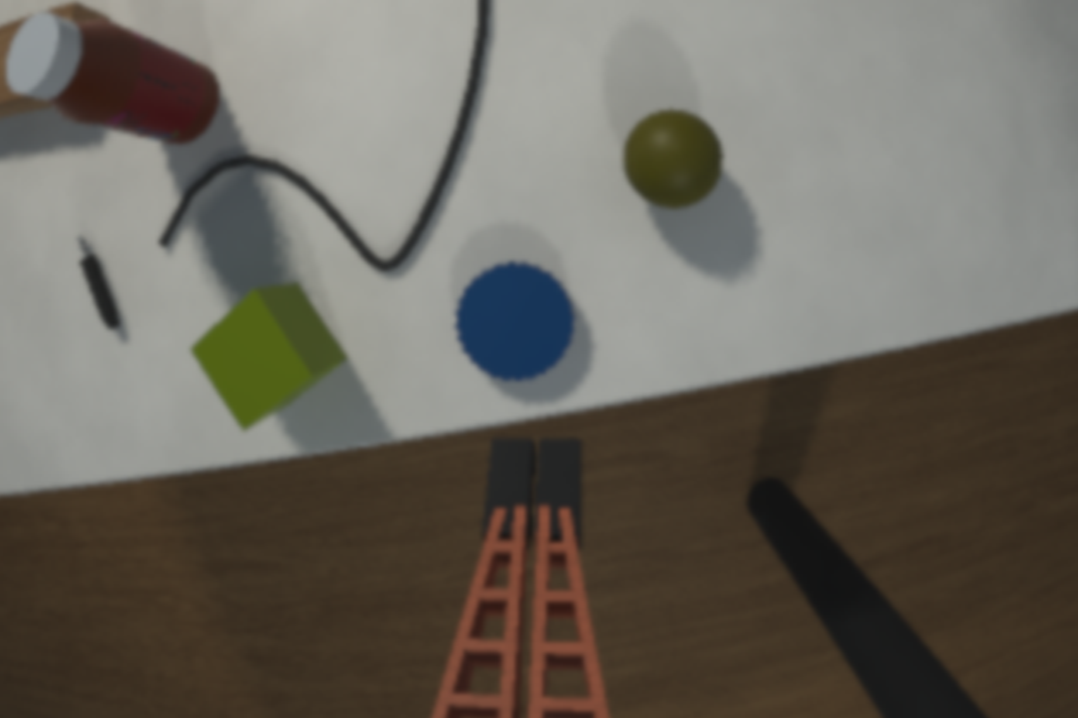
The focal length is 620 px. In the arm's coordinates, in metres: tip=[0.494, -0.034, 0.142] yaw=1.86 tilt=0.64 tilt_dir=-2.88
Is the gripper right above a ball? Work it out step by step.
Ball: pixel (674, 159)
Going straight down, the gripper lands at: (551, 360)
Error right in the image ≈ 0.045 m
Error up in the image ≈ 0.078 m
Image right, in the arm's axes = (cos(yaw), sin(yaw)) = (cos(1.86), sin(1.86)) = (-0.285, 0.958)
Image up, in the arm's axes = (-sin(yaw), cos(yaw)) = (-0.958, -0.285)
Move = error right * image right + error up * image up = 0.045 * (-0.285, 0.958) + 0.078 * (-0.958, -0.285) = (-0.088, 0.021) m
New position = tip + move = (0.494, -0.034) + (-0.088, 0.021) = (0.406, -0.013) m
Distance to move = sqrt((-0.088)^2 + 0.021^2) = 0.090 m
Lined up (within 0.02 m)? 0.090 >= 0.02, so no
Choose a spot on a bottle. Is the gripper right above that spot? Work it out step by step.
Bottle: pixel (115, 77)
Going straight down, the gripper lands at: (551, 360)
Error right in the image ≈ -0.161 m
Error up in the image ≈ 0.117 m
Image right, in the arm's axes = (cos(yaw), sin(yaw)) = (cos(1.86), sin(1.86)) = (-0.285, 0.958)
Image up, in the arm's axes = (-sin(yaw), cos(yaw)) = (-0.958, -0.285)
Move = error right * image right + error up * image up = -0.161 * (-0.285, 0.958) + 0.117 * (-0.958, -0.285) = (-0.066, -0.188) m
New position = tip + move = (0.494, -0.034) + (-0.066, -0.188) = (0.428, -0.222) m
Distance to move = sqrt((-0.066)^2 + (-0.188)^2) = 0.199 m
Lined up (within 0.02 m)? 0.199 >= 0.02, so no
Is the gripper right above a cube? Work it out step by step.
Cube: pixel (266, 352)
Going straight down, the gripper lands at: (551, 360)
Error right in the image ≈ -0.111 m
Error up in the image ≈ 0.008 m
Image right, in the arm's axes = (cos(yaw), sin(yaw)) = (cos(1.86), sin(1.86)) = (-0.285, 0.958)
Image up, in the arm's axes = (-sin(yaw), cos(yaw)) = (-0.958, -0.285)
Move = error right * image right + error up * image up = -0.111 * (-0.285, 0.958) + 0.008 * (-0.958, -0.285) = (0.024, -0.109) m
New position = tip + move = (0.494, -0.034) + (0.024, -0.109) = (0.518, -0.143) m
Distance to move = sqrt(0.024^2 + (-0.109)^2) = 0.112 m
Lined up (within 0.02 m)? 0.112 >= 0.02, so no
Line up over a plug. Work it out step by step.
Plug: pixel (97, 286)
Going straight down, the gripper lands at: (551, 360)
Error right in the image ≈ -0.232 m
Error up in the image ≈ 0.037 m
Image right, in the arm's axes = (cos(yaw), sin(yaw)) = (cos(1.86), sin(1.86)) = (-0.285, 0.958)
Image up, in the arm's axes = (-sin(yaw), cos(yaw)) = (-0.958, -0.285)
Move = error right * image right + error up * image up = -0.232 * (-0.285, 0.958) + 0.037 * (-0.958, -0.285) = (0.031, -0.233) m
New position = tip + move = (0.494, -0.034) + (0.031, -0.233) = (0.525, -0.267) m
Distance to move = sqrt(0.031^2 + (-0.233)^2) = 0.235 m
Lined up to begin with (within 0.02 m)? 0.235 >= 0.02, so no
